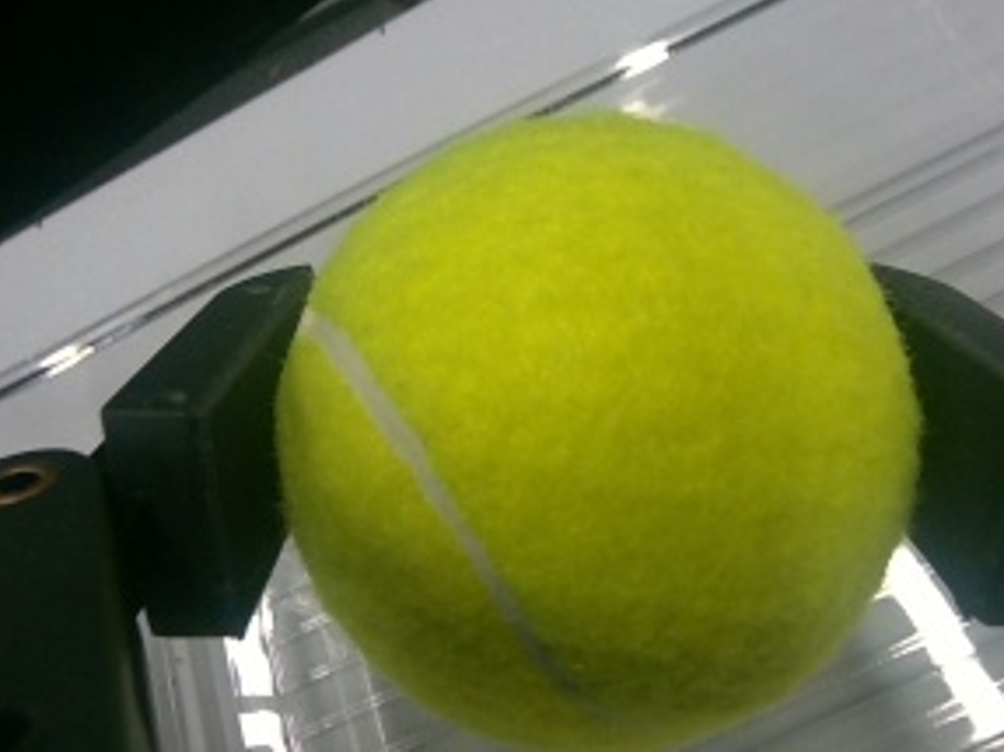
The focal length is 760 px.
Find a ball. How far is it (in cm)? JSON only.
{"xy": [599, 417], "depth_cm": 6.3}
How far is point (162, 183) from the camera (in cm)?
23.7
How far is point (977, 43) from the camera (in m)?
0.186
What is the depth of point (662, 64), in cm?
20.6
